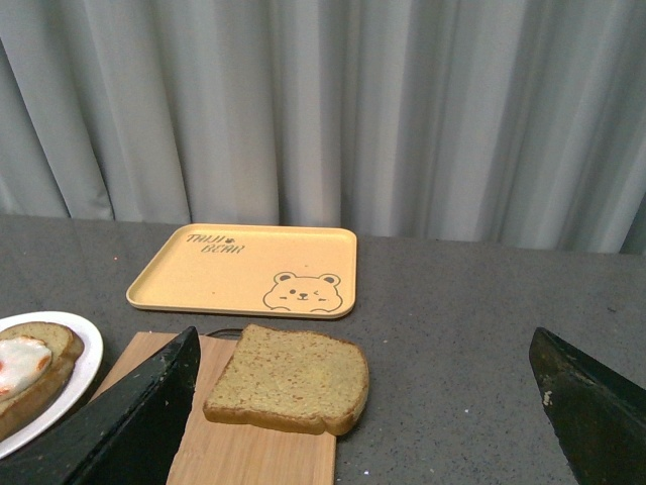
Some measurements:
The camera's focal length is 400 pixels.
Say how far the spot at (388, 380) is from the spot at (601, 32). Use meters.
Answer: That's roughly 0.524 m.
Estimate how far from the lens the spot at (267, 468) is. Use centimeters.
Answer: Maybe 33.4 cm.
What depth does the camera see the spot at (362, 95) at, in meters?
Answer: The camera is 0.631 m from the spot at (362, 95).
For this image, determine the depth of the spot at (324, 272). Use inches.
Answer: Its depth is about 23.7 in.
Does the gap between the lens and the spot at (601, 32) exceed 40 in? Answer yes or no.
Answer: no
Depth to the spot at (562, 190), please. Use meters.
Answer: It's roughly 0.637 m from the lens.
